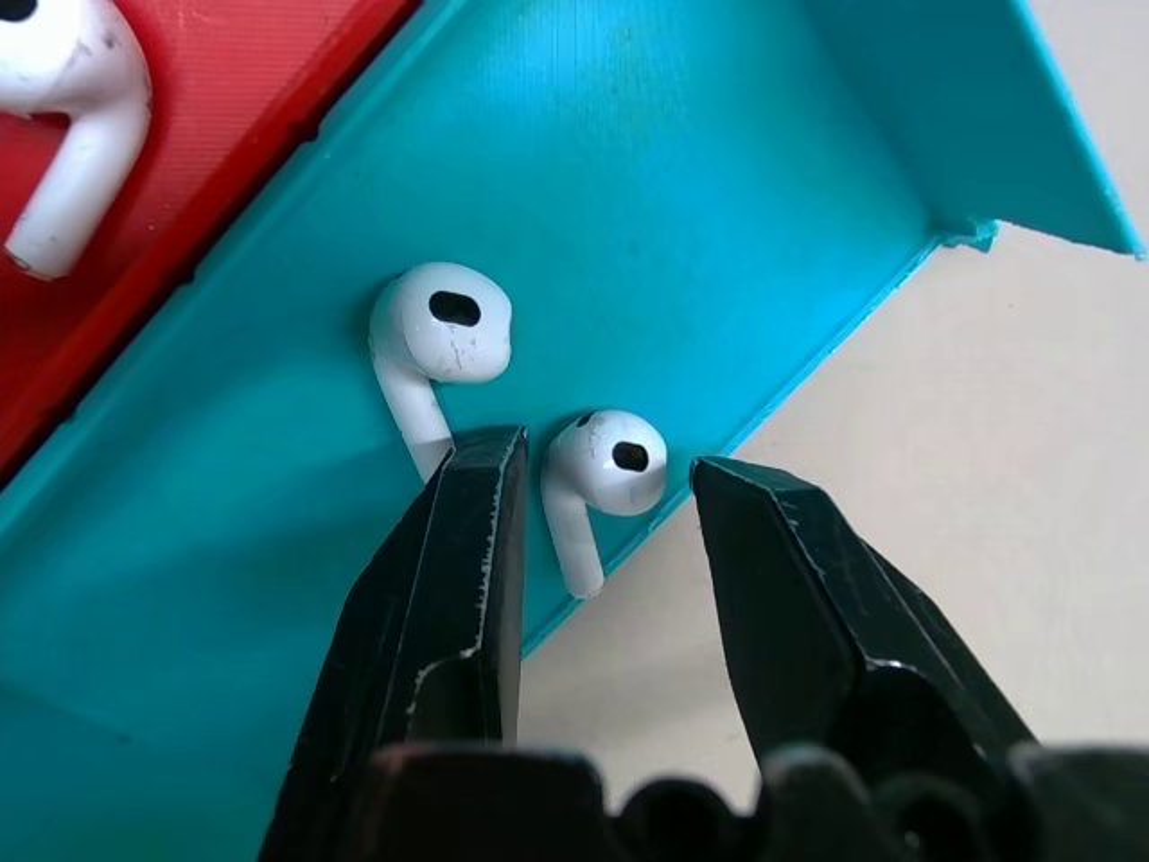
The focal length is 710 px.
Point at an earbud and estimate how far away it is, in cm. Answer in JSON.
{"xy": [607, 458], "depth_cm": 9.8}
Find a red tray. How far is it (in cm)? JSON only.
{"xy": [248, 72], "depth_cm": 7.9}
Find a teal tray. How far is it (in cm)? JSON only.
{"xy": [695, 187], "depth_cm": 10.0}
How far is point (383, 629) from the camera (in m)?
0.063
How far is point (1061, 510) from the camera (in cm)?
14.0
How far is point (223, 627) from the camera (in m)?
0.102
